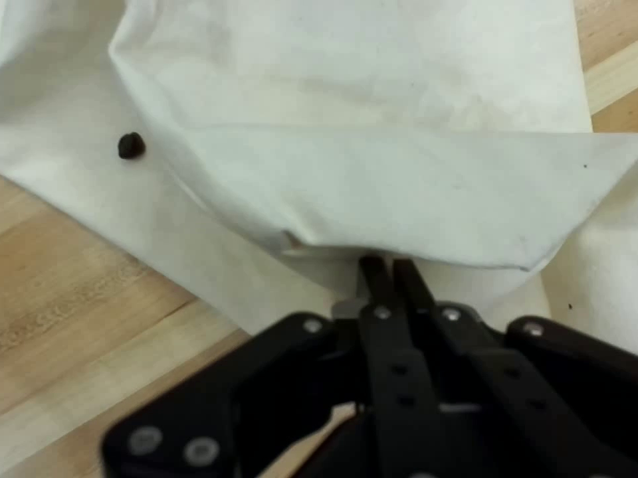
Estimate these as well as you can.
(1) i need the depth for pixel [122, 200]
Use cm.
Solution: 24.2 centimeters
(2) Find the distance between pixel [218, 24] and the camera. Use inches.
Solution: 9.2 inches
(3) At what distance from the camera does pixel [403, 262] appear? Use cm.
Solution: 16.4 centimeters
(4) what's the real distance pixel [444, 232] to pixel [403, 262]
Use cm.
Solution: 1.9 centimeters
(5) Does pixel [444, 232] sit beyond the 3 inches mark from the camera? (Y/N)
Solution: Y
